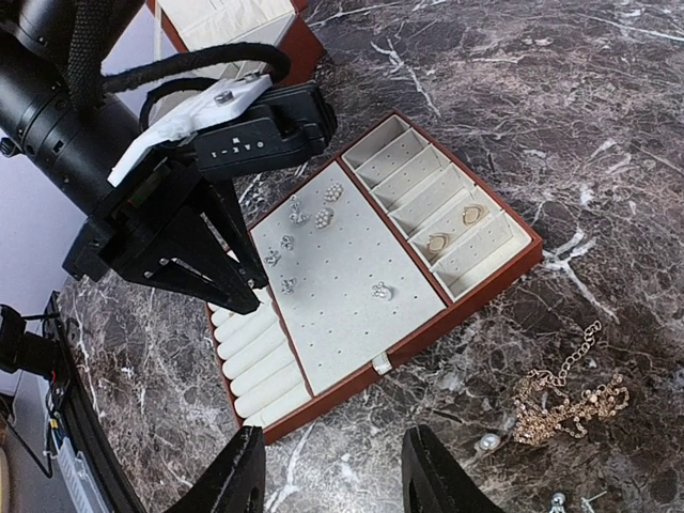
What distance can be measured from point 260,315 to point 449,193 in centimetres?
15.0

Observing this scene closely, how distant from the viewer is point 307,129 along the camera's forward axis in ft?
0.398

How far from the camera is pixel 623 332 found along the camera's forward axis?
0.144 metres

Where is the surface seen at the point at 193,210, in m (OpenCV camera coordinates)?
(-0.072, -0.025, 0.180)

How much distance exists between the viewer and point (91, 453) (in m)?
0.325

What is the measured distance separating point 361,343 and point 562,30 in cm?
31.5

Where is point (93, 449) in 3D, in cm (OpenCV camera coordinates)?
(-27.8, 22.4, 32.4)

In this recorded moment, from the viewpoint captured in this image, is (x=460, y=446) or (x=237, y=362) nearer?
(x=460, y=446)

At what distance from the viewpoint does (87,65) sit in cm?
9.7

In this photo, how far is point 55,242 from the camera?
1.921 ft

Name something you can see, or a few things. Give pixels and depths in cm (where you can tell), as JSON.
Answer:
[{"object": "gold chain", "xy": [565, 405]}, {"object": "tabletop", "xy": [599, 129], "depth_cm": 19.1}, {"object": "loose pearl", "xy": [490, 441], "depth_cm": 15.4}]

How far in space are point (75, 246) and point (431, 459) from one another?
16.1 centimetres

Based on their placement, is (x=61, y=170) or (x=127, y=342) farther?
(x=127, y=342)

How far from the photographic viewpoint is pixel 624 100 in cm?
18.6

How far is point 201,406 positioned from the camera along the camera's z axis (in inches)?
10.52

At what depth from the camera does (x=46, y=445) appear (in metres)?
0.382

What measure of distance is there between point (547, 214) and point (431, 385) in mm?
122

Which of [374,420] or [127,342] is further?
[127,342]
